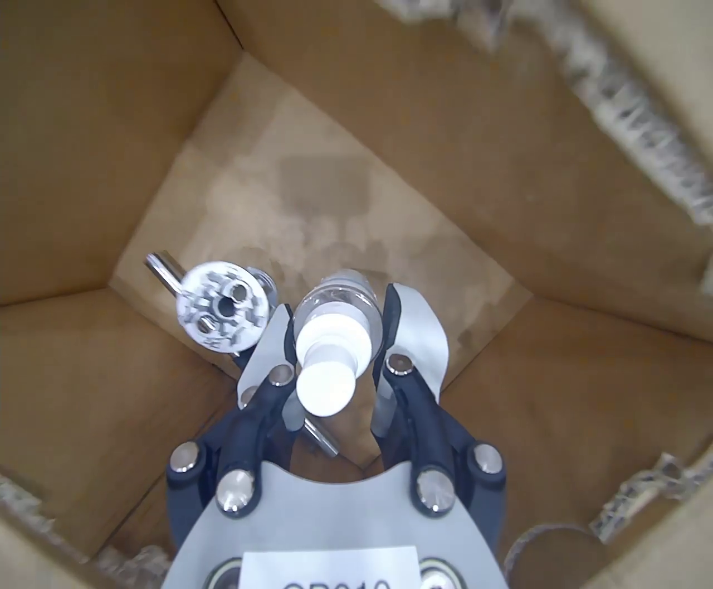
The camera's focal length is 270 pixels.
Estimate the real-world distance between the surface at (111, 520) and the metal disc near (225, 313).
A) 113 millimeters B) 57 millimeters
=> A
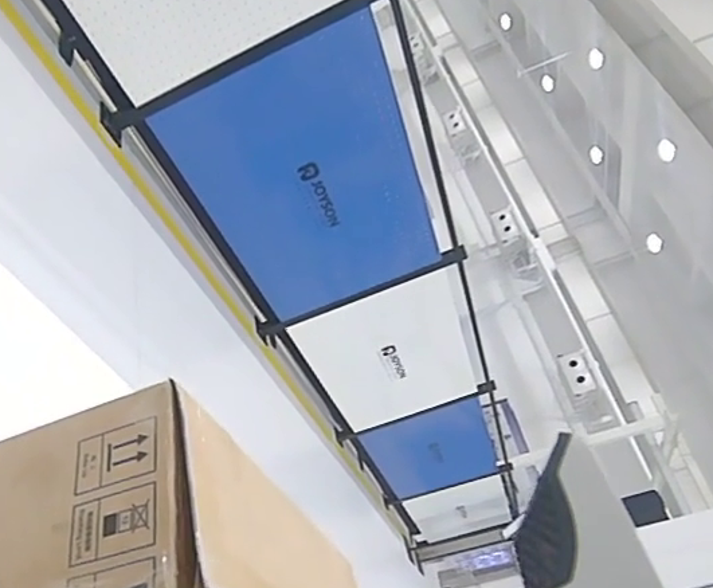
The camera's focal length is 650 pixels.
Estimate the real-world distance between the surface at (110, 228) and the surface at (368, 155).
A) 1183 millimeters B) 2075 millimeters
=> A
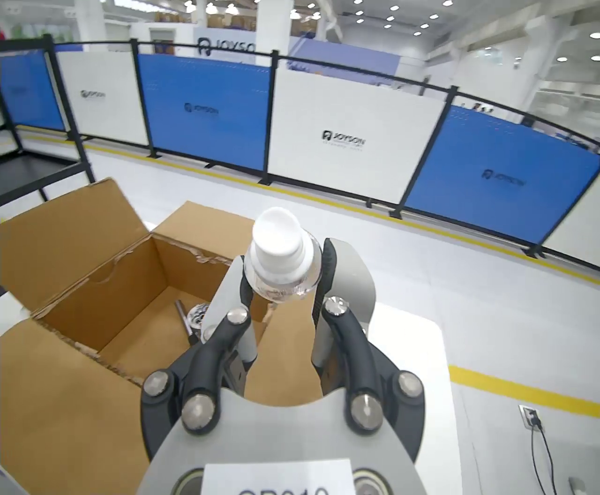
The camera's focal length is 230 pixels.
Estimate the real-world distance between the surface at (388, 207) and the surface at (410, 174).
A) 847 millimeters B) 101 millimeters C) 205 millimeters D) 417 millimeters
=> D
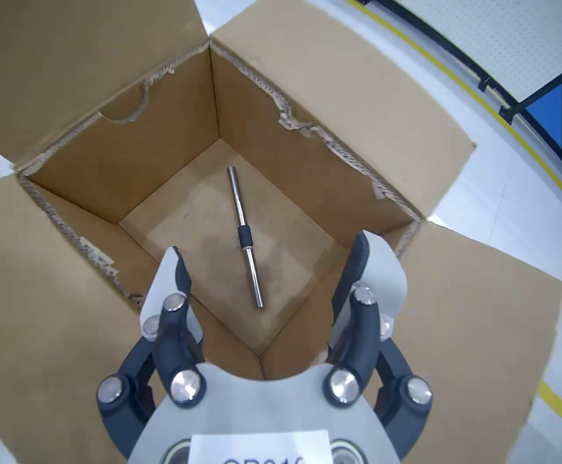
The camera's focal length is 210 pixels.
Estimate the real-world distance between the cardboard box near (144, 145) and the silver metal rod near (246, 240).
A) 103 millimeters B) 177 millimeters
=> B
